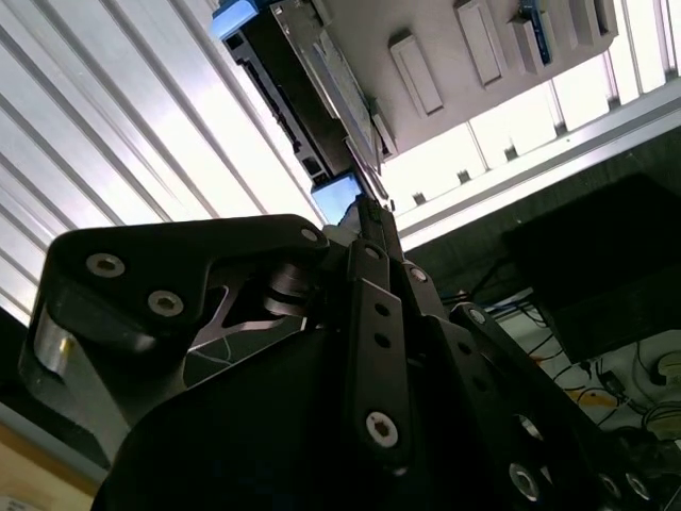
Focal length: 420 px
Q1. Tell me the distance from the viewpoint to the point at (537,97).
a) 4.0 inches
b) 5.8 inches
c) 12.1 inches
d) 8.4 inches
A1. c

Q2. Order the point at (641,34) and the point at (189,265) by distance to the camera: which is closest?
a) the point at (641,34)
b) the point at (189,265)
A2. b

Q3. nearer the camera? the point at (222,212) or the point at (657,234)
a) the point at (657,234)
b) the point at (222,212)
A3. b

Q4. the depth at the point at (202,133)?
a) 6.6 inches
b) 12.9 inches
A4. b

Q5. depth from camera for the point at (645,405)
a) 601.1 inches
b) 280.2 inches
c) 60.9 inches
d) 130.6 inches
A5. c

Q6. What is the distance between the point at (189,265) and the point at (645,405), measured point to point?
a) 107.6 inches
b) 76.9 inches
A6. b

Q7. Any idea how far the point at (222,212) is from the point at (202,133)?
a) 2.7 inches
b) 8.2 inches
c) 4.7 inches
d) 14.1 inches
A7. a

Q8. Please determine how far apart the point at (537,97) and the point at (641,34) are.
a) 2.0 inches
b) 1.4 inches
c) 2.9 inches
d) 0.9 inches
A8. c

